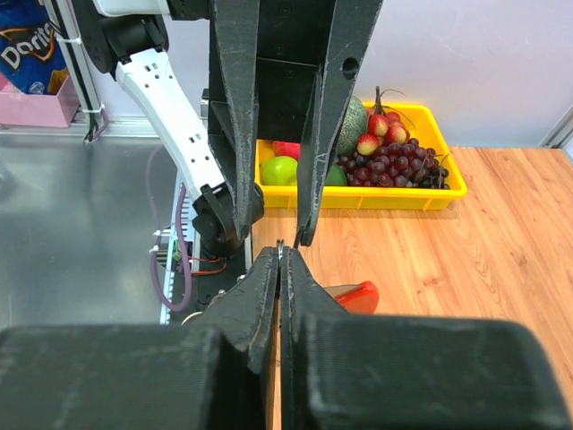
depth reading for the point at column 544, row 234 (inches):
27.8
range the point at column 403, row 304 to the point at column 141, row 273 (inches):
15.6
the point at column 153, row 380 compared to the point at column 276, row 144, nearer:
point at column 153, row 380
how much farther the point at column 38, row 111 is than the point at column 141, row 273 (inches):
5.3
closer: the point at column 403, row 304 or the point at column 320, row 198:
point at column 320, row 198
